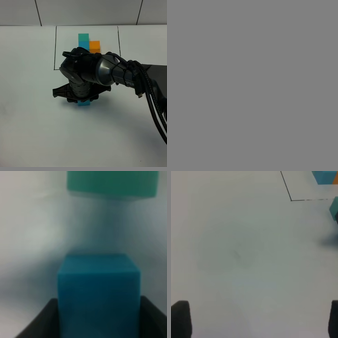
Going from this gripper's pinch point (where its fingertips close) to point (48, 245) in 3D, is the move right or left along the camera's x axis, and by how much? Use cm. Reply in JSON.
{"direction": "left", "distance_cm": 2.9}

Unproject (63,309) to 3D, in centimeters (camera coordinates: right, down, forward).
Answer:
(-1.0, 2.9, 10.9)

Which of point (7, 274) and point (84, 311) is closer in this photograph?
point (84, 311)

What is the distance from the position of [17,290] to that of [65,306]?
4.8cm

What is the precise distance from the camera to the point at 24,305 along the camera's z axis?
143mm

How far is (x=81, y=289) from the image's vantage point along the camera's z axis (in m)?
0.106

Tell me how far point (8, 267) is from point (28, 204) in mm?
43

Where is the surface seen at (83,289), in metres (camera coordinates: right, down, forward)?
(0.000, 0.018, 0.106)

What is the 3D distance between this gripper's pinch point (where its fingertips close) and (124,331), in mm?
19

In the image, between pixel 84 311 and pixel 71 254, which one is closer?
pixel 84 311

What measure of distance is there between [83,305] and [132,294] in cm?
2.6

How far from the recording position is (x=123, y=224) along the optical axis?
0.133m

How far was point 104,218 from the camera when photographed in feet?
0.435

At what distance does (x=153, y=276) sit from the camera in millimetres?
140

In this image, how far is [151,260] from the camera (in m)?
0.138

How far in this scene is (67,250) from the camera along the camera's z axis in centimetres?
13.6

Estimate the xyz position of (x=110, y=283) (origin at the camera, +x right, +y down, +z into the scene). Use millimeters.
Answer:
(14, 15, 106)

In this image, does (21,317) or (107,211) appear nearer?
(21,317)

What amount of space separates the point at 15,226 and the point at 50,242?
2.3 centimetres

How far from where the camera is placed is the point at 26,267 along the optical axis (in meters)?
0.139

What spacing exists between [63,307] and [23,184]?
3.02 inches

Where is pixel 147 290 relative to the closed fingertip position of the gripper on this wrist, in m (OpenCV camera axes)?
(0.037, -0.007, 0.022)

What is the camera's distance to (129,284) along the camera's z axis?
10.8 centimetres

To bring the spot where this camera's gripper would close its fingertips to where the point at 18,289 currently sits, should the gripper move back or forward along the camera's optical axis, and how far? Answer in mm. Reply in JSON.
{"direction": "forward", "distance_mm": 22}
